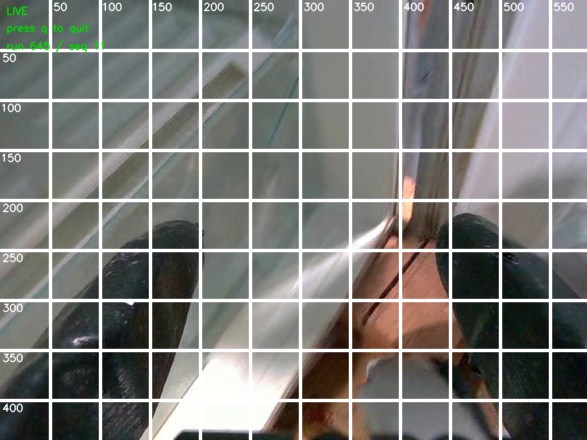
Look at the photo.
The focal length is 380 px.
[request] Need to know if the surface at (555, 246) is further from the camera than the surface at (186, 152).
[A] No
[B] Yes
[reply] [B] Yes
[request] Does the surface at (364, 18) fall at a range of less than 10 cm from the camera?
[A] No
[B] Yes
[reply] [A] No
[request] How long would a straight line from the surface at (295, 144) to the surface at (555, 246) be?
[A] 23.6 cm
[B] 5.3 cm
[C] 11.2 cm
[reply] [A] 23.6 cm
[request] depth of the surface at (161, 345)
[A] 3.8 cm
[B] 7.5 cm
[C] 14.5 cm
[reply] [B] 7.5 cm
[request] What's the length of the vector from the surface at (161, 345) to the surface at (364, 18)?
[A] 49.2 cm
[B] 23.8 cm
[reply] [B] 23.8 cm
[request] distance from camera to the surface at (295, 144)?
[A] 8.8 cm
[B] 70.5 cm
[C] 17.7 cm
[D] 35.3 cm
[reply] [D] 35.3 cm
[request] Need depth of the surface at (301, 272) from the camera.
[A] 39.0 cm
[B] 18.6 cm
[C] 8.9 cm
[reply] [A] 39.0 cm
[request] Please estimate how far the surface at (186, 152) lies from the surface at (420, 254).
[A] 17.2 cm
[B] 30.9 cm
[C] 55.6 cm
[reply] [B] 30.9 cm
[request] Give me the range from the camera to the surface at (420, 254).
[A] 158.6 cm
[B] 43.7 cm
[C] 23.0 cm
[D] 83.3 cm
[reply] [B] 43.7 cm
